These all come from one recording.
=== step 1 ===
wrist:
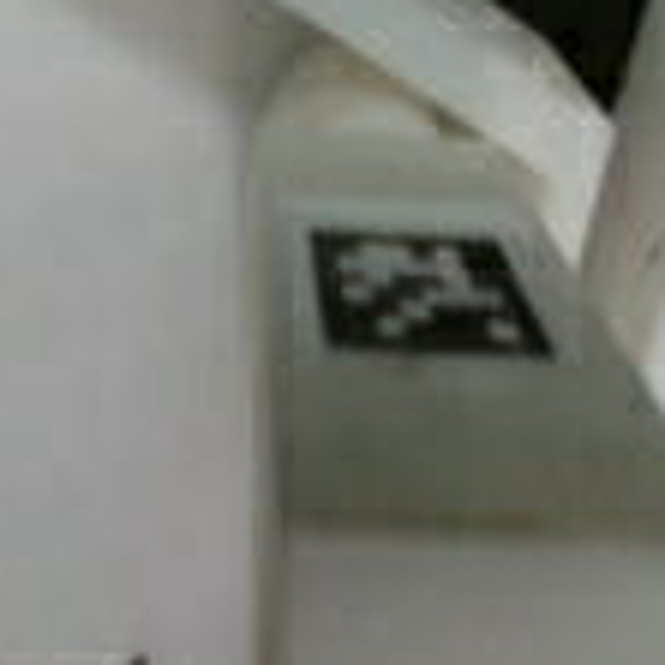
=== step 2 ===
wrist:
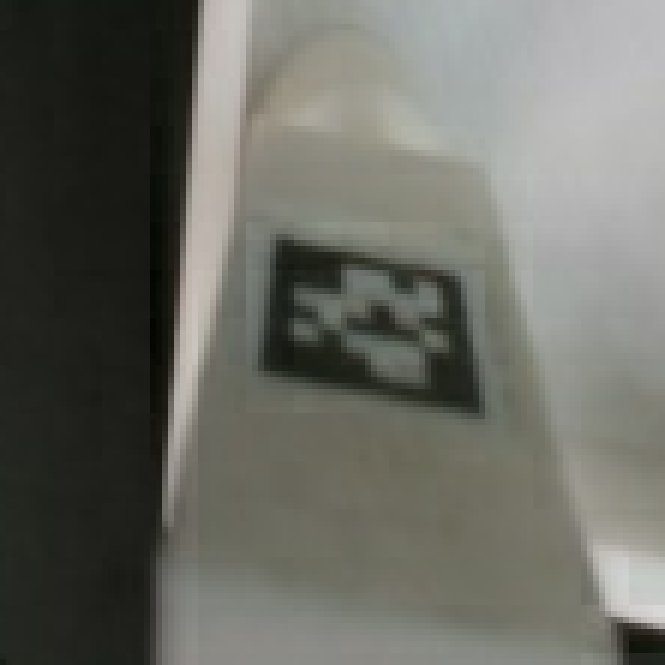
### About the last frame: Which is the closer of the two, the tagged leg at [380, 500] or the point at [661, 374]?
the tagged leg at [380, 500]

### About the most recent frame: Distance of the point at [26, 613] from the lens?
0.173 metres

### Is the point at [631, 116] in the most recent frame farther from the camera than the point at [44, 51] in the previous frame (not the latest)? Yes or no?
yes

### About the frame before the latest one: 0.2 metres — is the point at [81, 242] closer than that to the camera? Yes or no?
yes

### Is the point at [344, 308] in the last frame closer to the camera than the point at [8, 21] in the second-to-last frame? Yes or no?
yes

